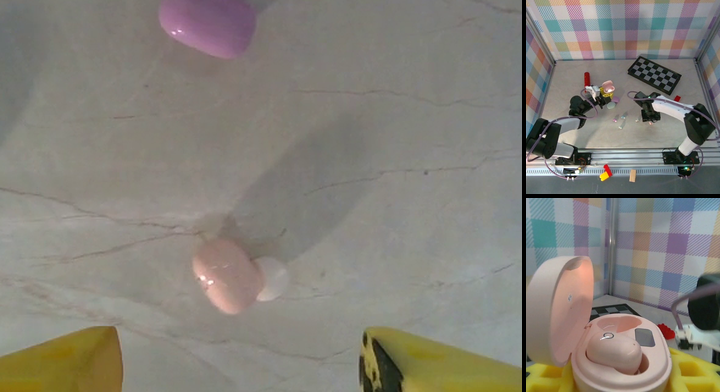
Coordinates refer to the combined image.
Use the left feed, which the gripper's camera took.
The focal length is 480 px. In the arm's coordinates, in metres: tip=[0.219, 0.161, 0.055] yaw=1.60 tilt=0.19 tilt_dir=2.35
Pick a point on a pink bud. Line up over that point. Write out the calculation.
Pink bud: pixel (236, 277)
Where the gripper would land: (218, 249)
Gap right in the image ≈ 0.004 m
Gap up in the image ≈ -0.008 m
Image right, in the arm's axes = (cos(yaw), sin(yaw)) = (cos(1.60), sin(1.60)) = (-0.029, 1.000)
Image up, in the arm's axes = (-sin(yaw), cos(yaw)) = (-1.000, -0.029)
Move = gap right × image right + gap up × image up = 0.004 × (-0.029, 1.000) + (-0.008) × (-1.000, -0.029) = (0.008, 0.004) m
Goal = tip + move = (0.219, 0.161) + (0.008, 0.004) = (0.227, 0.165) m
Length of the move = √(0.008² + 0.004²) = 0.009 m
Already lined up (within 0.02 m)? 0.009 < 0.02, so yes
